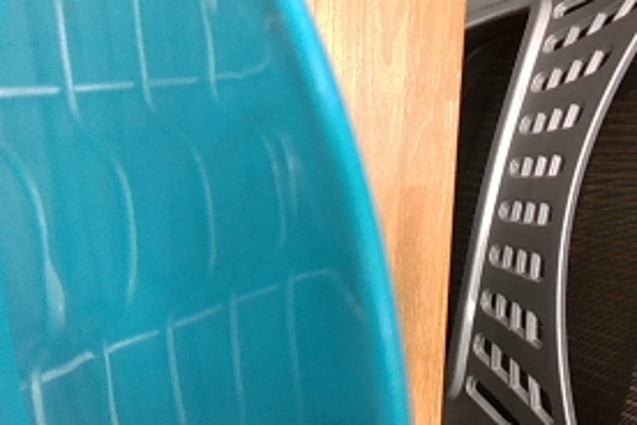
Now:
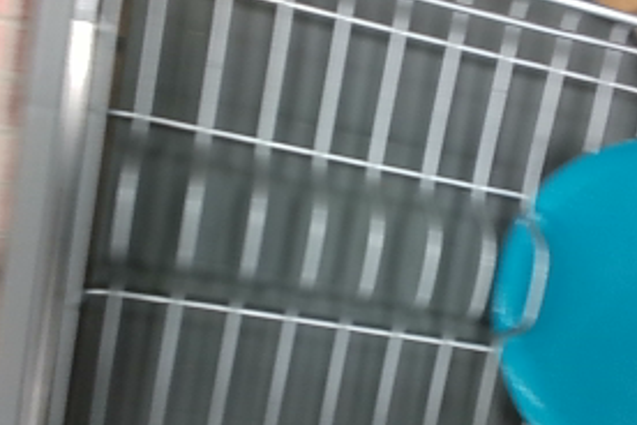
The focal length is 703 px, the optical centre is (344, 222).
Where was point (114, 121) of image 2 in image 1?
out of view
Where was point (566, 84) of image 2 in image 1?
out of view
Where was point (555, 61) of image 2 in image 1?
out of view
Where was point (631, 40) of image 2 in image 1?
out of view
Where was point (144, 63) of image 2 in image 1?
out of view
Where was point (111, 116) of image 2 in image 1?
out of view
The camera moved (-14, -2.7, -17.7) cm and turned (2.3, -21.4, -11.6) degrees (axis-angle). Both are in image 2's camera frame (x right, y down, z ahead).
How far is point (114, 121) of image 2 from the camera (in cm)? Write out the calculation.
Same point in image 1: out of view, so can't triangulate
Estimated depth ≈ 36.3 cm
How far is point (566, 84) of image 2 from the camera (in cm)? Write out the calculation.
Same point in image 1: out of view, so can't triangulate
Estimated depth ≈ 41.2 cm
